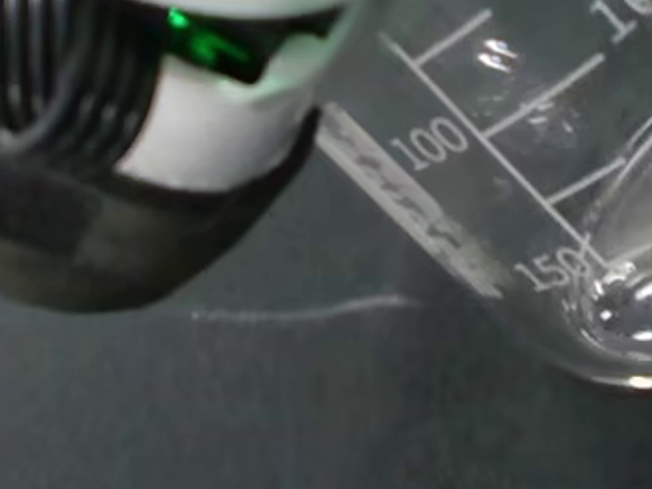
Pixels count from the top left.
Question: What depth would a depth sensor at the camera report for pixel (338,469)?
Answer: approximately 16.8 centimeters

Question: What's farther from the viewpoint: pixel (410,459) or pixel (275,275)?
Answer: pixel (275,275)

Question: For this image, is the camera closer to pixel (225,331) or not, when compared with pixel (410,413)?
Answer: no

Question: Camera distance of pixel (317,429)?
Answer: approximately 17.7 centimeters

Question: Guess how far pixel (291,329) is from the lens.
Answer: approximately 20.1 centimeters

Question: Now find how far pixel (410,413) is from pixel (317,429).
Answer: approximately 1.7 centimeters

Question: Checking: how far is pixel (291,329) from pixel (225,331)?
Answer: approximately 1.9 centimeters

